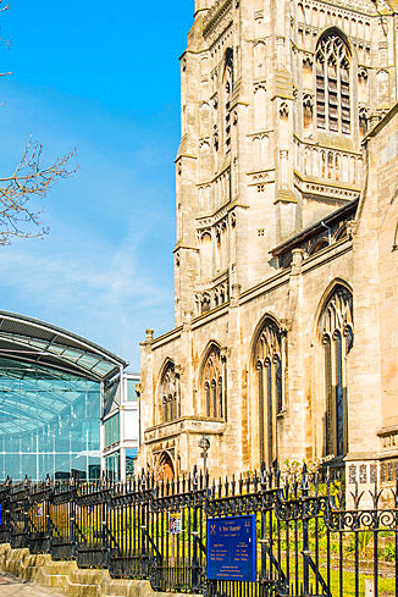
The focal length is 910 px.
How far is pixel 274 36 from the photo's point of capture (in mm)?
55232

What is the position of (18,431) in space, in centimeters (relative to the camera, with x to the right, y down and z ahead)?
(-1251, 925, 6248)

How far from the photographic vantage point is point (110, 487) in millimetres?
12904

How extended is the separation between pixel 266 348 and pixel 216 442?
19.1 feet

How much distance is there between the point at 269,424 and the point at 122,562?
98.1 ft

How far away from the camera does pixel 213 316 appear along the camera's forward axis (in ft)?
153

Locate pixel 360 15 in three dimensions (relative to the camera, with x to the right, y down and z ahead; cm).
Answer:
(1055, -1851, 6063)

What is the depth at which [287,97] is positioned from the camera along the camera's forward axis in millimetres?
54256

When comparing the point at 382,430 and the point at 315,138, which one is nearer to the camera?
the point at 382,430

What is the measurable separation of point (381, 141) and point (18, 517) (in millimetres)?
17645

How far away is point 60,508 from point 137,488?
4030mm

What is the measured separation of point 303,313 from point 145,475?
25.5 metres

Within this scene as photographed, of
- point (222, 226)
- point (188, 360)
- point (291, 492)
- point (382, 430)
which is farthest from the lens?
point (222, 226)

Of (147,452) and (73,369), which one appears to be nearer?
(147,452)

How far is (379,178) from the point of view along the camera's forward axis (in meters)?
29.6

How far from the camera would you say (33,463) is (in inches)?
2456

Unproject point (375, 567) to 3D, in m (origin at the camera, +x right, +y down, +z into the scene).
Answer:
(1.37, 2.10, 7.12)

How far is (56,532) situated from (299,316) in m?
22.7

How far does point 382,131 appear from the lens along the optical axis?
2972 centimetres

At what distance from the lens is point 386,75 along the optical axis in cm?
6025

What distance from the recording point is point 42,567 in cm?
1521

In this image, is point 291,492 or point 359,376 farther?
point 359,376

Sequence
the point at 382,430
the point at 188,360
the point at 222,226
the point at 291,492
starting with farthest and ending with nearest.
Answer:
the point at 222,226 > the point at 188,360 > the point at 382,430 > the point at 291,492
